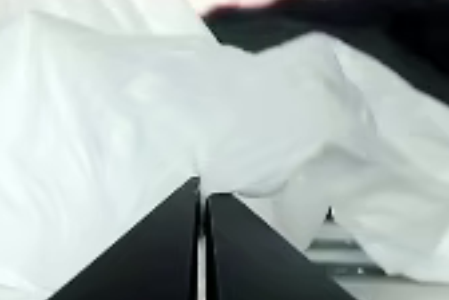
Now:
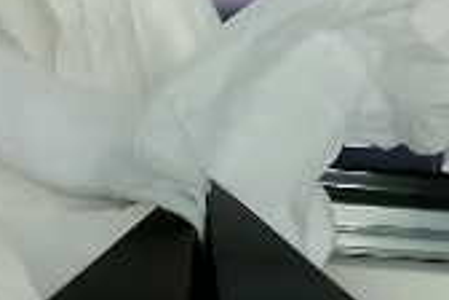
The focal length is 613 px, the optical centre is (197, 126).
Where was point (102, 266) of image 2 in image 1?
on the gripper
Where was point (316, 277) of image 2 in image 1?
on the gripper
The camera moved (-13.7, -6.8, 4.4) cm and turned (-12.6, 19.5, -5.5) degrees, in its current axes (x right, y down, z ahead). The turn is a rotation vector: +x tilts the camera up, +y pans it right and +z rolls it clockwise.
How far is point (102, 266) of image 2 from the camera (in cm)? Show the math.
Same point in image 1: it moves with the camera, so can't triangulate
Depth ≈ 16.2 cm
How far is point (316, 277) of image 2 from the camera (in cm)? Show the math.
Same point in image 1: it moves with the camera, so can't triangulate
Depth ≈ 15.5 cm
